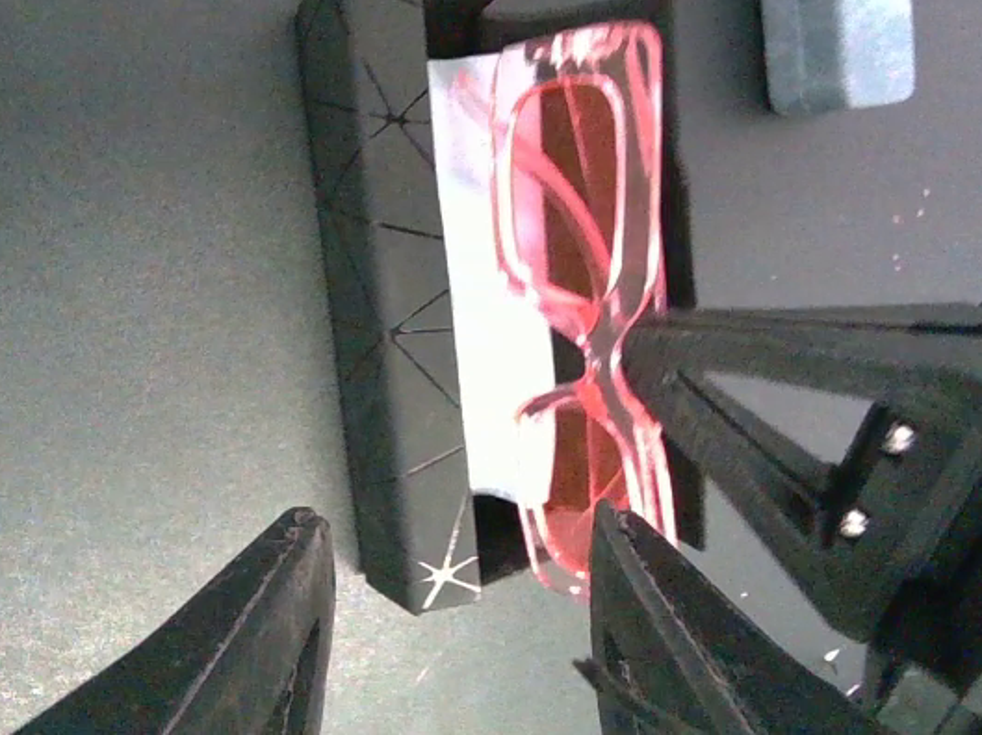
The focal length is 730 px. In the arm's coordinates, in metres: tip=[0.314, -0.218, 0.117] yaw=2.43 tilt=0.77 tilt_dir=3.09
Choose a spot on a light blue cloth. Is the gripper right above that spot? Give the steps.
Light blue cloth: at (487, 309)
Going straight down, the gripper lands at: (205, 425)
Offset right in the picture ≈ 0.072 m
Offset up in the picture ≈ 0.029 m
Picture right, in the arm's axes = (cos(yaw), sin(yaw)) = (cos(2.43), sin(2.43)) = (-0.757, 0.653)
Picture up, in the arm's axes = (-sin(yaw), cos(yaw)) = (-0.653, -0.757)
Move = offset right × picture right + offset up × picture up = 0.072 × (-0.757, 0.653) + 0.029 × (-0.653, -0.757) = (-0.073, 0.025) m
Target = tip + move = (0.314, -0.218) + (-0.073, 0.025) = (0.241, -0.193) m
Distance to move = √((-0.073)² + 0.025²) = 0.077 m
Lined up (within 0.02 m)? 0.077 ≥ 0.02, so no
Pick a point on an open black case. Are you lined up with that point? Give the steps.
Open black case: at (375, 271)
Going straight down, the gripper lands at: (205, 425)
Offset right in the picture ≈ 0.033 m
Offset up in the picture ≈ 0.039 m
Picture right, in the arm's axes = (cos(yaw), sin(yaw)) = (cos(2.43), sin(2.43)) = (-0.757, 0.653)
Picture up, in the arm's axes = (-sin(yaw), cos(yaw)) = (-0.653, -0.757)
Move = offset right × picture right + offset up × picture up = 0.033 × (-0.757, 0.653) + 0.039 × (-0.653, -0.757) = (-0.050, -0.008) m
Target = tip + move = (0.314, -0.218) + (-0.050, -0.008) = (0.264, -0.226) m
Distance to move = √((-0.050)² + (-0.008)²) = 0.051 m
Lined up (within 0.02 m)? 0.051 ≥ 0.02, so no
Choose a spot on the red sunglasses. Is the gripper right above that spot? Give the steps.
Red sunglasses: at (585, 244)
Going straight down, the gripper lands at: (205, 425)
Offset right in the picture ≈ 0.067 m
Offset up in the picture ≈ 0.045 m
Picture right, in the arm's axes = (cos(yaw), sin(yaw)) = (cos(2.43), sin(2.43)) = (-0.757, 0.653)
Picture up, in the arm's axes = (-sin(yaw), cos(yaw)) = (-0.653, -0.757)
Move = offset right × picture right + offset up × picture up = 0.067 × (-0.757, 0.653) + 0.045 × (-0.653, -0.757) = (-0.080, 0.010) m
Target = tip + move = (0.314, -0.218) + (-0.080, 0.010) = (0.234, -0.208) m
Distance to move = √((-0.080)² + 0.010²) = 0.081 m
Lined up (within 0.02 m)? 0.081 ≥ 0.02, so no
